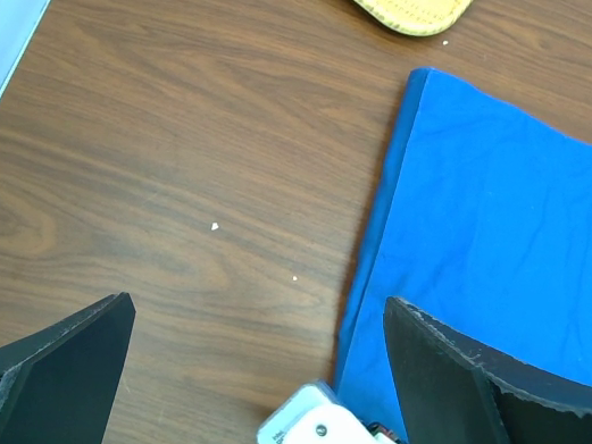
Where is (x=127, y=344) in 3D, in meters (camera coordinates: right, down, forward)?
(-0.055, 0.040, 0.141)

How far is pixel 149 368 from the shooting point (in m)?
0.37

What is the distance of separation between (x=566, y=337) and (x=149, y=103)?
0.43 meters

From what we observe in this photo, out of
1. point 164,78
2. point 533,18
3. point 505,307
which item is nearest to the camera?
point 505,307

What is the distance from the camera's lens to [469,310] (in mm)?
384

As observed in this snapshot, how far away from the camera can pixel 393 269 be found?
0.39m

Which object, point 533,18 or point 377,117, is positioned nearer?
point 377,117

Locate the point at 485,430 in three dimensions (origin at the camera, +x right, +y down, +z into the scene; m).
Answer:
(0.033, 0.037, 0.077)

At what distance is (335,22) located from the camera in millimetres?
469

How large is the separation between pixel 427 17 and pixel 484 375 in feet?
1.53

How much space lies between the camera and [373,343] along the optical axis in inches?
14.95

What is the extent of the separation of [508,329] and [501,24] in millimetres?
342

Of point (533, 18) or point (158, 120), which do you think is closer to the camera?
point (158, 120)

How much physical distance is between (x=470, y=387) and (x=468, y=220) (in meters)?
0.34

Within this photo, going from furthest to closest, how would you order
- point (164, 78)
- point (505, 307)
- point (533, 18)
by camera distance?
point (533, 18), point (164, 78), point (505, 307)

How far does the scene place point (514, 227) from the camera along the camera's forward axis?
0.40 m

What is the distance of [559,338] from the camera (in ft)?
1.28

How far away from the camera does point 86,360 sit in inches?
4.29

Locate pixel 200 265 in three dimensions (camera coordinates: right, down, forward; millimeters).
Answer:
(-86, 39, 394)

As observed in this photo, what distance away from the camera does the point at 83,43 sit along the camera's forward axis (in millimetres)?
416

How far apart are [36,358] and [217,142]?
348 millimetres

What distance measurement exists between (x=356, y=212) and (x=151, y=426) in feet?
0.86

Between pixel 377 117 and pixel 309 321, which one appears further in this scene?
pixel 377 117
